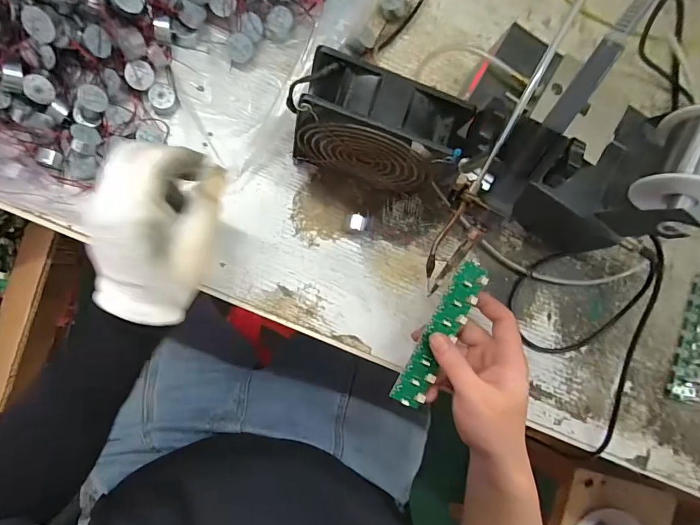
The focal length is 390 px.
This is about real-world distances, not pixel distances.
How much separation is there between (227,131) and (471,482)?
40.6cm

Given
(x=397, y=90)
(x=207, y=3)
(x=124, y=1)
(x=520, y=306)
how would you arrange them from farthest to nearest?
(x=520, y=306) → (x=207, y=3) → (x=124, y=1) → (x=397, y=90)

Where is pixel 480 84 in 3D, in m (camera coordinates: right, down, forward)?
(0.109, -0.150, 0.358)

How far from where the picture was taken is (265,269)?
0.371 metres

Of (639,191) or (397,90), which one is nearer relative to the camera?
(397,90)

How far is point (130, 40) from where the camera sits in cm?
32.5

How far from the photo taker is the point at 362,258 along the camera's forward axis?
39.2cm

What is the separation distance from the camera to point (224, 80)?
37.8 cm

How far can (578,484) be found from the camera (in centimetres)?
74.4

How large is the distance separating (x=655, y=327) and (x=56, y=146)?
0.613 m

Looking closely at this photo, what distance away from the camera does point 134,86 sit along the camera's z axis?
1.133ft

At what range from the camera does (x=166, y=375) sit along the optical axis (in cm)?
48.2

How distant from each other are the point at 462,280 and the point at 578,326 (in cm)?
15.9

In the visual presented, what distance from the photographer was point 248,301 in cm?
36.4

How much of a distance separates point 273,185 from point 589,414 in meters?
0.394

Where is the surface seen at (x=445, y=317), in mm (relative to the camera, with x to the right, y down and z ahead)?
(82, 49, 356)

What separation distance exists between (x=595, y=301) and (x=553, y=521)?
0.551m

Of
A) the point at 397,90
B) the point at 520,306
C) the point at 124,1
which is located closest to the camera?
the point at 397,90

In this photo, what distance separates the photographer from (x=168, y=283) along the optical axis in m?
0.266

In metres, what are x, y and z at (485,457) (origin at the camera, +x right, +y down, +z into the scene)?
(0.116, 0.169, 0.342)

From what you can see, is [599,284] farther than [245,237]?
Yes

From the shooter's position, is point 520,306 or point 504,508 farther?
point 520,306

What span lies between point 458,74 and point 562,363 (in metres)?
0.312
